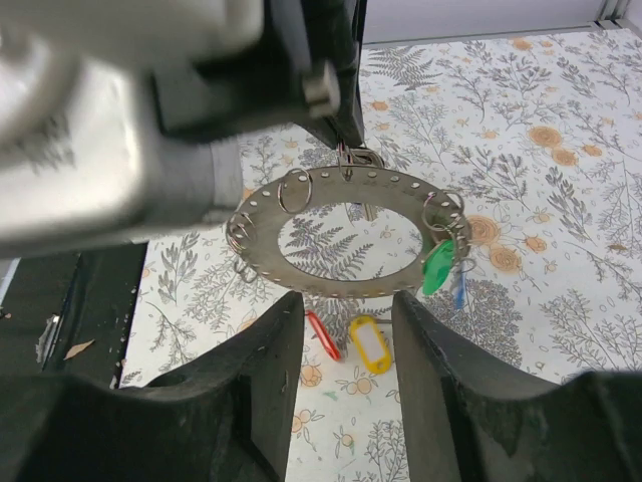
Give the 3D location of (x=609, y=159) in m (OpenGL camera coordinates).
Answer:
(0.336, 0.095, -0.481)

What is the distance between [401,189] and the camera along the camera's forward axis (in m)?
0.218

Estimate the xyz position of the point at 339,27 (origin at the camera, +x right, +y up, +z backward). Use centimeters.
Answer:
(0.4, 4.4, -9.0)

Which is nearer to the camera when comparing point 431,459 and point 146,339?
point 431,459

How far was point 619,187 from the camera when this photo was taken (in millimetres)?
453

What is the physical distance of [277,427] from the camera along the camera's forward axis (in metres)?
0.097

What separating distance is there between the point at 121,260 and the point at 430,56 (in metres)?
0.509

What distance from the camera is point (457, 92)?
57.9cm

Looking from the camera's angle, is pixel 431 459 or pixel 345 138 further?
pixel 345 138

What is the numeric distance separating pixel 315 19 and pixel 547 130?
526mm

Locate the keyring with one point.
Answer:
(346, 286)

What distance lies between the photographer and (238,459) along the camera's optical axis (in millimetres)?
66

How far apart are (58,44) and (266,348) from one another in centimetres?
6.6

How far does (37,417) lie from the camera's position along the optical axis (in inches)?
1.31

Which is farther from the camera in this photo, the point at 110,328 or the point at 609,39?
the point at 609,39

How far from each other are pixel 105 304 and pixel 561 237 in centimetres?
44.1

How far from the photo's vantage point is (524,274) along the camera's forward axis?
39.3 centimetres

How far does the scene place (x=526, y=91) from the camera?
57.1cm
